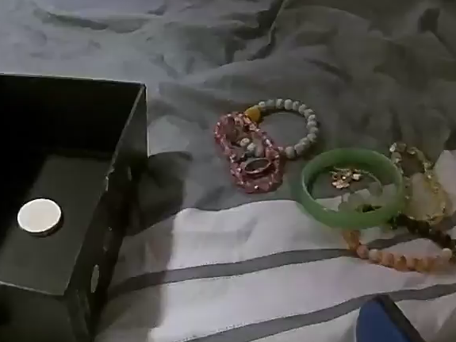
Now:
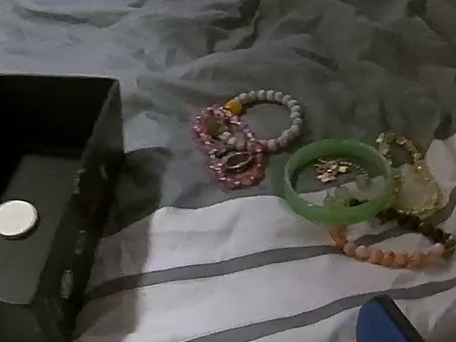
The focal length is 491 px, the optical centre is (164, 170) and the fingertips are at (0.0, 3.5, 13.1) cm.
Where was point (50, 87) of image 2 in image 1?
[77, 90]
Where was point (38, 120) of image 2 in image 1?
[62, 121]
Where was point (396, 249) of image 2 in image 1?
[406, 253]
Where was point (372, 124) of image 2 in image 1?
[384, 134]
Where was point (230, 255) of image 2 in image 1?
[249, 255]
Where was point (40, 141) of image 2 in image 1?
[63, 142]
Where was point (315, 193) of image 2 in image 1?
[330, 198]
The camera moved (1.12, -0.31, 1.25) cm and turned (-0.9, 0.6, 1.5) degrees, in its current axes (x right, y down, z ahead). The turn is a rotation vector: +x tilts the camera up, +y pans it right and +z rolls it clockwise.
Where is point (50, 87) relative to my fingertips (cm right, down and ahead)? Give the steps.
In image 1: (77, 90)
Lens distortion: too large to triangulate
Depth ≈ 32.5 cm
Right of the camera ≈ -7.8 cm
Down from the camera ≈ -5.7 cm
Offset = (right, down, depth) − fingertips = (-7.8, -5.7, 32.5) − (0.0, 3.5, 13.1) = (-7.8, -9.2, 19.4) cm
If I closed now, would that point be between the fingertips? no
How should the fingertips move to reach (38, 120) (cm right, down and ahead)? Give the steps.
In image 1: (62, 121)
Lens distortion: too large to triangulate
Depth ≈ 34.6 cm
Right of the camera ≈ -9.1 cm
Down from the camera ≈ -3.7 cm
Offset = (right, down, depth) − fingertips = (-9.1, -3.7, 34.6) − (0.0, 3.5, 13.1) = (-9.1, -7.2, 21.5) cm
If I closed now, would that point be between the fingertips? no
